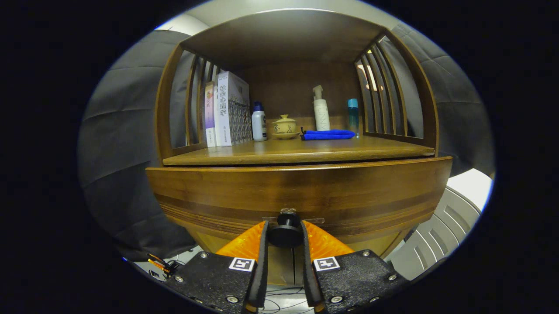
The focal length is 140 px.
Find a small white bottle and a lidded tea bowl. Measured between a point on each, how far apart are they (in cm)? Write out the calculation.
Small white bottle: pixel (259, 122), depth: about 39.3 cm
Lidded tea bowl: pixel (284, 126), depth: about 39.4 cm
Difference in the image plane: about 7.5 cm
Depth difference = 39.4 - 39.3 = 0.1 cm
Total distance = sqrt(difference in the image plane^2 + depth difference^2) = sqrt(7.5^2 + 0.1^2) = 7.5 cm
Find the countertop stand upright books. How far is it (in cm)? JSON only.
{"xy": [227, 109], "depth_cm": 32.4}
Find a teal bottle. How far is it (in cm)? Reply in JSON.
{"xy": [353, 114], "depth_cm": 39.0}
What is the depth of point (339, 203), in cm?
15.9
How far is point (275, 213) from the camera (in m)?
0.170
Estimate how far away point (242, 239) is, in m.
0.102
